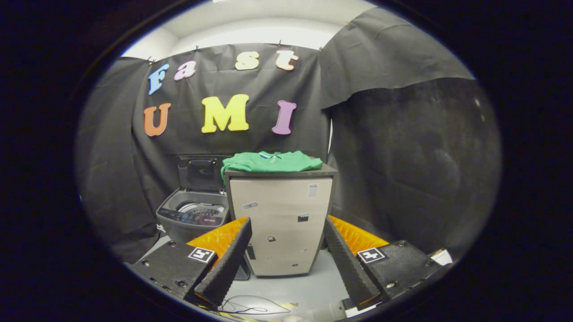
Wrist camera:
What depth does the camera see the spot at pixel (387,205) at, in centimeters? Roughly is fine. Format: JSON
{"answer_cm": 56}

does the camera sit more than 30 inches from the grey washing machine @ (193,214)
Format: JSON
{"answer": false}

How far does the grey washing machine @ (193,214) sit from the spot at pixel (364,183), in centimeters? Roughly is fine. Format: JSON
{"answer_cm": 90}

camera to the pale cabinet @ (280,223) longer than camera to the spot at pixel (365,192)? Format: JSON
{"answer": false}

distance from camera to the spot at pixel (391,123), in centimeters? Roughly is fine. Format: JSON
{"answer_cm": 50}

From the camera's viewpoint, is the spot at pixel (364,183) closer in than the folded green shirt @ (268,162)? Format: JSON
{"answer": false}

